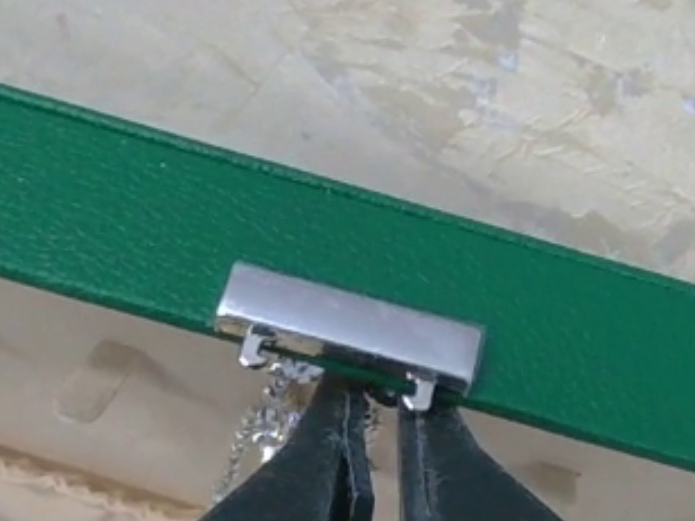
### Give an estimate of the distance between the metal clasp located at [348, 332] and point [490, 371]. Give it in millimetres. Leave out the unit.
19

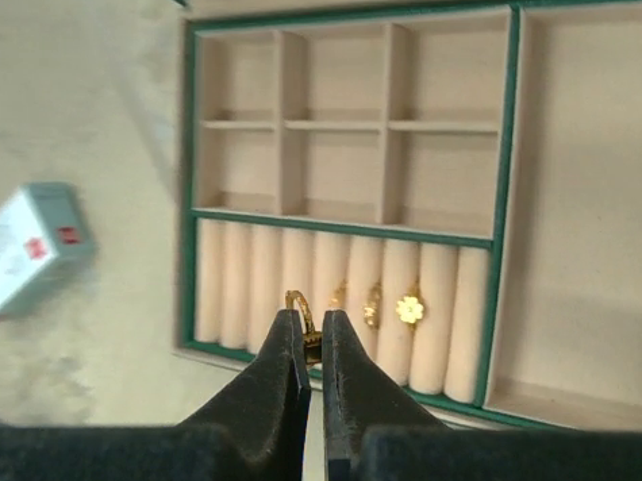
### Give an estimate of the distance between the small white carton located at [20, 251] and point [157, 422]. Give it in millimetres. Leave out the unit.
145

